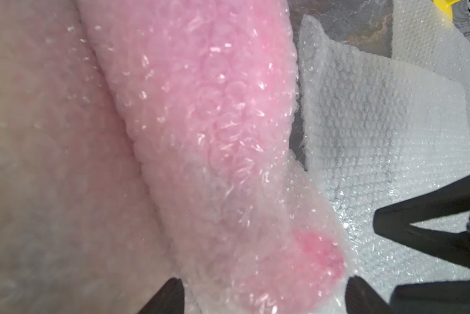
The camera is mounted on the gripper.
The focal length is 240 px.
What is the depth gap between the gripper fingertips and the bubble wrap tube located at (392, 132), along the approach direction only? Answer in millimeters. 197 mm
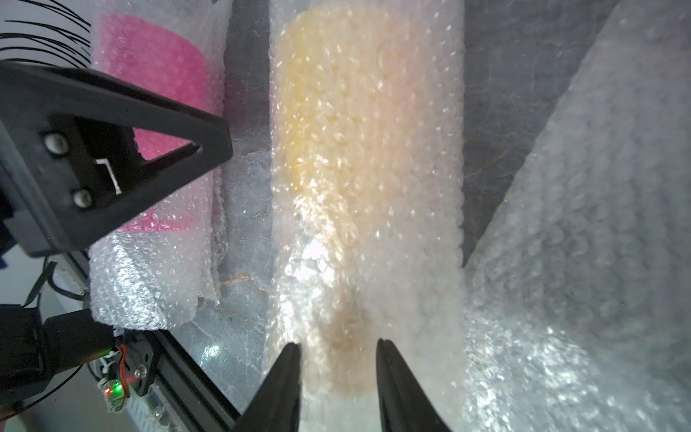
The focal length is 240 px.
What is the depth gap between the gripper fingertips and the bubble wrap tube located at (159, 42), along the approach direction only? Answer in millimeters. 183 mm
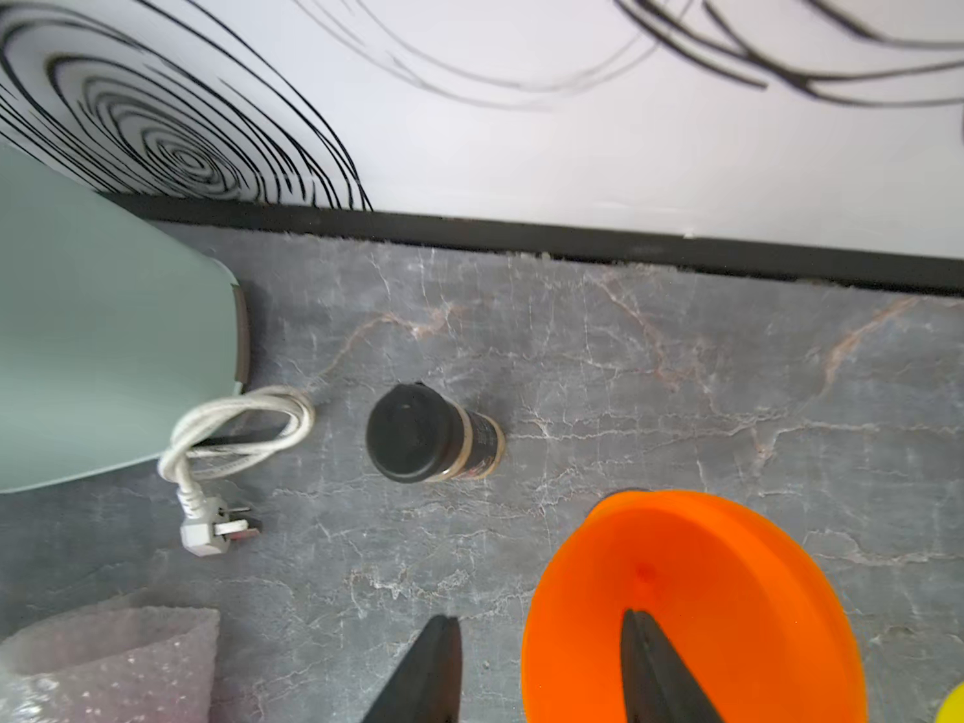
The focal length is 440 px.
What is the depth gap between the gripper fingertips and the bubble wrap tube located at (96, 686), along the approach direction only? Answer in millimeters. 66 mm
